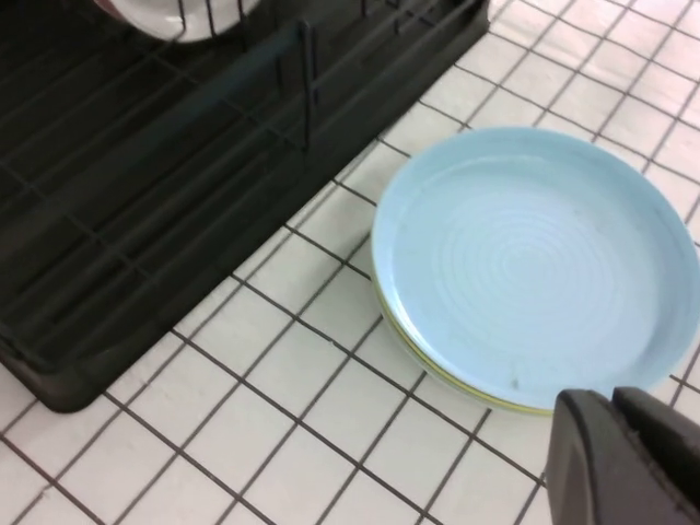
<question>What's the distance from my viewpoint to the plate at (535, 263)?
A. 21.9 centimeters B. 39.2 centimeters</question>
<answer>B</answer>
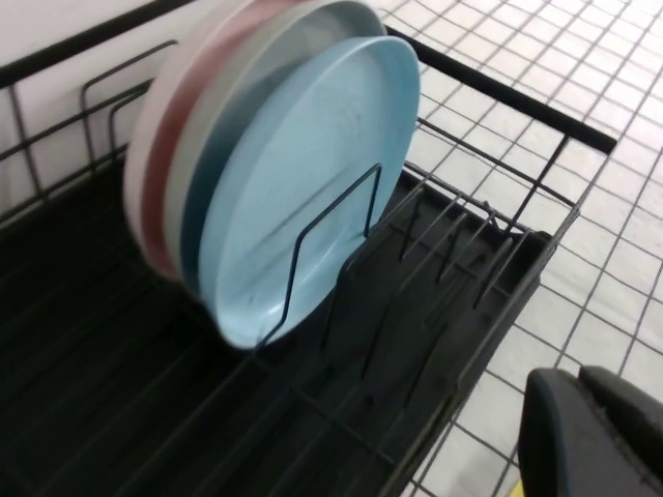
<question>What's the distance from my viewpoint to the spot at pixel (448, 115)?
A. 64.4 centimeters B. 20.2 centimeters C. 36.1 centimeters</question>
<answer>A</answer>
